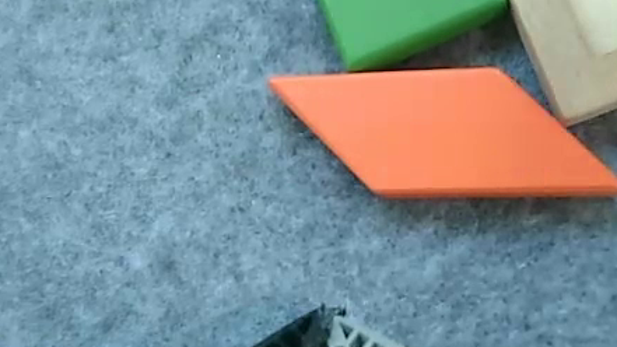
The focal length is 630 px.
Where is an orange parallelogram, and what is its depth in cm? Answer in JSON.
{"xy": [454, 132], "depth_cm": 12.4}
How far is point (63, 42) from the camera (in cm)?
15.4
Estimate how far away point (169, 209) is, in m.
0.146
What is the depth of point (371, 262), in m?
0.136
